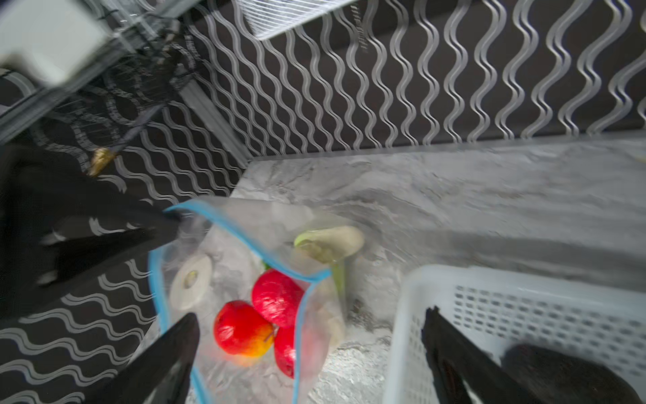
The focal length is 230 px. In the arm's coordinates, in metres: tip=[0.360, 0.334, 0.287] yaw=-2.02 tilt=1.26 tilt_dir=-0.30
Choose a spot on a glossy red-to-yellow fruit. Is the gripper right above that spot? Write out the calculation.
Glossy red-to-yellow fruit: at (243, 333)
Spot straight below the gripper: (385, 377)
Gap right in the picture ≈ -0.119 m
Gap up in the picture ≈ 0.033 m
Picture right, in the arm's axes = (cos(yaw), sin(yaw)) = (cos(-2.02), sin(-2.02)) = (-0.434, -0.901)
Picture up, in the arm's axes = (-sin(yaw), cos(yaw)) = (0.901, -0.434)
Move = gap right × picture right + gap up × picture up = -0.119 × (-0.434, -0.901) + 0.033 × (0.901, -0.434) = (0.081, 0.093) m
Target = tip + move = (0.360, 0.334) + (0.081, 0.093) = (0.441, 0.427) m
Distance to move = √(0.081² + 0.093²) = 0.123 m
Lined up (within 0.02 m)? 0.123 ≥ 0.02, so no
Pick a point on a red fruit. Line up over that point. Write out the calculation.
Red fruit: at (283, 342)
Spot straight below the gripper: (385, 377)
Gap right in the picture ≈ -0.090 m
Gap up in the picture ≈ 0.028 m
Picture right, in the arm's axes = (cos(yaw), sin(yaw)) = (cos(-2.02), sin(-2.02)) = (-0.434, -0.901)
Picture up, in the arm's axes = (-sin(yaw), cos(yaw)) = (0.901, -0.434)
Move = gap right × picture right + gap up × picture up = -0.090 × (-0.434, -0.901) + 0.028 × (0.901, -0.434) = (0.064, 0.069) m
Target = tip + move = (0.360, 0.334) + (0.064, 0.069) = (0.424, 0.403) m
Distance to move = √(0.064² + 0.069²) = 0.094 m
Lined up before the move (within 0.02 m)? 0.094 ≥ 0.02, so no
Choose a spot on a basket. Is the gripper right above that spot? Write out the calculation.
Basket: at (508, 309)
Spot straight below the gripper: (385, 377)
Gap right in the picture ≈ 0.125 m
Gap up in the picture ≈ 0.047 m
Picture right, in the arm's axes = (cos(yaw), sin(yaw)) = (cos(-2.02), sin(-2.02)) = (-0.434, -0.901)
Picture up, in the arm's axes = (-sin(yaw), cos(yaw)) = (0.901, -0.434)
Move = gap right × picture right + gap up × picture up = 0.125 × (-0.434, -0.901) + 0.047 × (0.901, -0.434) = (-0.012, -0.133) m
Target = tip + move = (0.360, 0.334) + (-0.012, -0.133) = (0.348, 0.201) m
Distance to move = √((-0.012)² + (-0.133)²) = 0.134 m
Lined up (within 0.02 m)? 0.134 ≥ 0.02, so no
